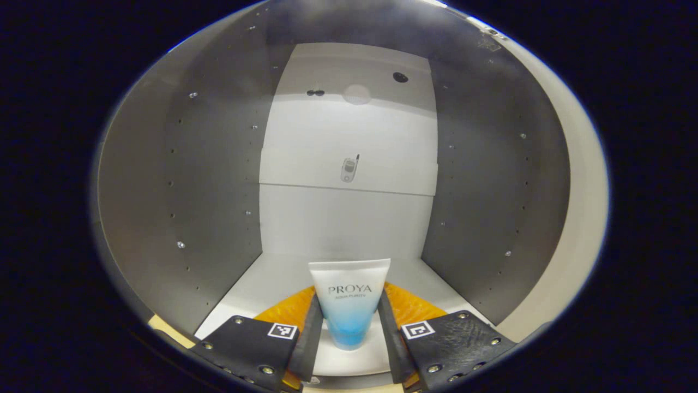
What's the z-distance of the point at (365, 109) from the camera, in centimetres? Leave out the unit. 31.9
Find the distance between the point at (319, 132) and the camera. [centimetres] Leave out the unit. 31.7
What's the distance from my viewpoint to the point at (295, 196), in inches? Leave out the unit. 12.9
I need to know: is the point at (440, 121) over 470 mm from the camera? No.
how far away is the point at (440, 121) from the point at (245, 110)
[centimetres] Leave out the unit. 38.7
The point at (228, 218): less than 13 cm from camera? No.
